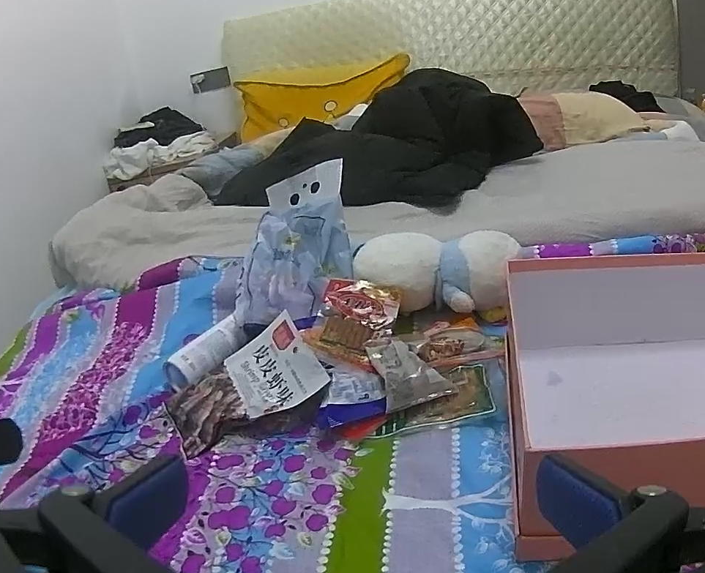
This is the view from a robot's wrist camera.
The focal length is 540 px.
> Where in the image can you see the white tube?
column 201, row 353
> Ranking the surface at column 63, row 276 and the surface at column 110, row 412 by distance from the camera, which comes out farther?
the surface at column 63, row 276
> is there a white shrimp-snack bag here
yes
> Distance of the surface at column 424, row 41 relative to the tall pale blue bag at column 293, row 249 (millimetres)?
~1483 millimeters
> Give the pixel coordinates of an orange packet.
column 354, row 315
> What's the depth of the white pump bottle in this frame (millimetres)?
no white pump bottle in view
